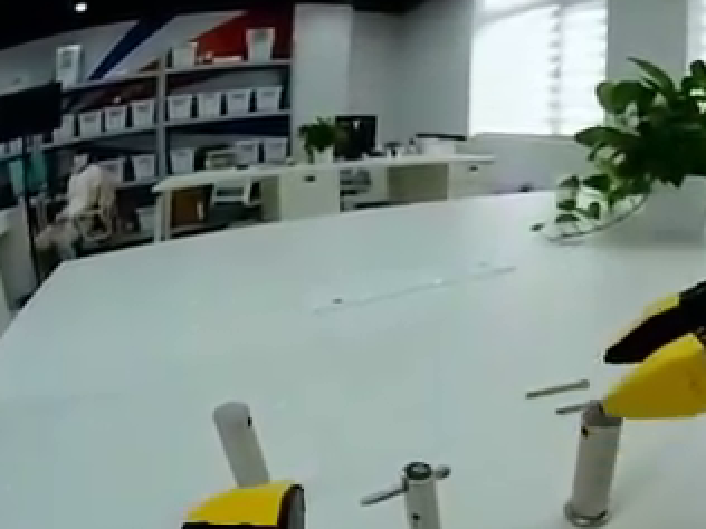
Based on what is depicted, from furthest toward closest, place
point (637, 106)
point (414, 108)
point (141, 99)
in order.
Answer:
point (414, 108) → point (141, 99) → point (637, 106)

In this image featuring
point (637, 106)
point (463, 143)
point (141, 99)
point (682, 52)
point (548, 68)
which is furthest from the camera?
point (141, 99)

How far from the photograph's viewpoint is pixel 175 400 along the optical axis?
0.365 metres

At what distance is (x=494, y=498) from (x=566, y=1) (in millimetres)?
3840

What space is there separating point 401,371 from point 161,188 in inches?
117.51

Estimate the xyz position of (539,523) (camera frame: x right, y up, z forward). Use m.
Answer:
(0.086, -0.134, 0.201)

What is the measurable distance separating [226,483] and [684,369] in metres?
0.259

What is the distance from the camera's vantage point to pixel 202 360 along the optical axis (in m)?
0.434

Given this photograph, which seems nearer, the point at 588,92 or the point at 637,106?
the point at 637,106

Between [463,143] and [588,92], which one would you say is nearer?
[588,92]

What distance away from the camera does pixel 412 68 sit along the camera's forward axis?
214.45 inches

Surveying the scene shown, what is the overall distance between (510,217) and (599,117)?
8.188 feet

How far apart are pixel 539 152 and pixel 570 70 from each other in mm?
726

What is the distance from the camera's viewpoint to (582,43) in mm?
2917

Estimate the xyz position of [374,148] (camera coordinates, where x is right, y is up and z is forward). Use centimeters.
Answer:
(15.0, 97.8, 394.8)

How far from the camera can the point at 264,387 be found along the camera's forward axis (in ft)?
1.241

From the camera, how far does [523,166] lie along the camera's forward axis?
366.9 centimetres

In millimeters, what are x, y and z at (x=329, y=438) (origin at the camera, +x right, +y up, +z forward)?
(-21, -114, 302)

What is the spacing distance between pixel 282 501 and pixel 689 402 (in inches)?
5.92

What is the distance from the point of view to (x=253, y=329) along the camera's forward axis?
50.1 centimetres

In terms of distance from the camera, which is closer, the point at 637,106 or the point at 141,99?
the point at 637,106

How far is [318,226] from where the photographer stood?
1.019 metres

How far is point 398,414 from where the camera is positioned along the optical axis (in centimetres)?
32.1
